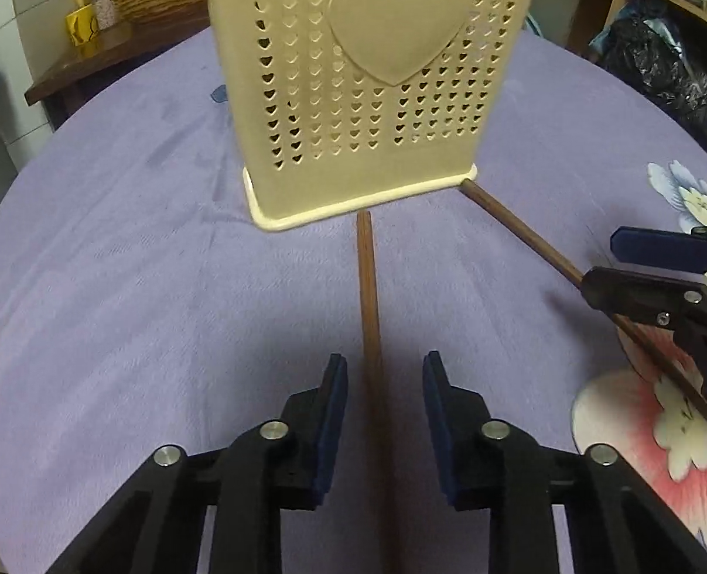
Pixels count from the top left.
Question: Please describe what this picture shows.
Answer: The picture shows a gripper above a table with a purple, partly floral cloth, where thin brown sticks lie near a cream-coloured perforated container and another dark gripper-like device is visible at the right.

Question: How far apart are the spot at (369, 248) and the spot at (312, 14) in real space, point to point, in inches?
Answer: Roughly 4.2 inches

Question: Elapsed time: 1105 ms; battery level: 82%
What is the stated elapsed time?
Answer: 1105 ms

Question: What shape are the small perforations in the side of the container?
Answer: The small perforations are heart-shaped.

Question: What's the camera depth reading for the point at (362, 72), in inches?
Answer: Roughly 4.8 inches

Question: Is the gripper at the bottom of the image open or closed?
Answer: It is open.

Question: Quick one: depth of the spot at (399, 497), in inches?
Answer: Roughly 4.3 inches

